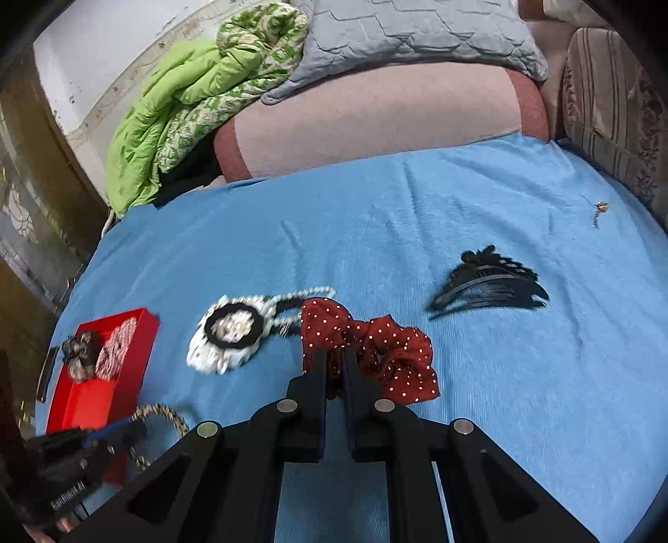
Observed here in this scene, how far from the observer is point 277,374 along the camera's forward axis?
8.18 inches

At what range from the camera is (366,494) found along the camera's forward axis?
0.13 meters

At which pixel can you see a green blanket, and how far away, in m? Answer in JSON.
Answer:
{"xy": [175, 117], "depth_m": 0.491}

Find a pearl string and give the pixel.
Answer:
(300, 296)

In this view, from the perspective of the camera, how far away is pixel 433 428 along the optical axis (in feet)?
0.23

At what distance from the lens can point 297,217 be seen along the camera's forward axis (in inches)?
14.08

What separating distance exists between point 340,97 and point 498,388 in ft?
1.72

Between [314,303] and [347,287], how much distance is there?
0.10 m

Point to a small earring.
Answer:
(599, 211)

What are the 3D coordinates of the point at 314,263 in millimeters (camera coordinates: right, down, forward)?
(-17, -27, 284)

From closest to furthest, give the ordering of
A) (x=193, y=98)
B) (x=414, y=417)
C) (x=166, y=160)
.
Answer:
(x=414, y=417) → (x=193, y=98) → (x=166, y=160)

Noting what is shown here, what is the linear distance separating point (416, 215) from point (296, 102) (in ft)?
1.19

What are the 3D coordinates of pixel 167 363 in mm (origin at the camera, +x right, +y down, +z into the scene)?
(-189, 88, 247)

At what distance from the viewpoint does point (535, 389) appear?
13.1 cm

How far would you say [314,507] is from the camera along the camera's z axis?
0.418ft

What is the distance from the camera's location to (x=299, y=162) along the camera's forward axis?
0.50 metres

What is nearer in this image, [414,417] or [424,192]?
[414,417]

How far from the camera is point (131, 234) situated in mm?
531

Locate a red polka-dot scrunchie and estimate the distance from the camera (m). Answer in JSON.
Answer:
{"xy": [388, 351], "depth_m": 0.136}

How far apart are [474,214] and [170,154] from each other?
698 mm

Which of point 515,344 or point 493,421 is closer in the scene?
point 493,421
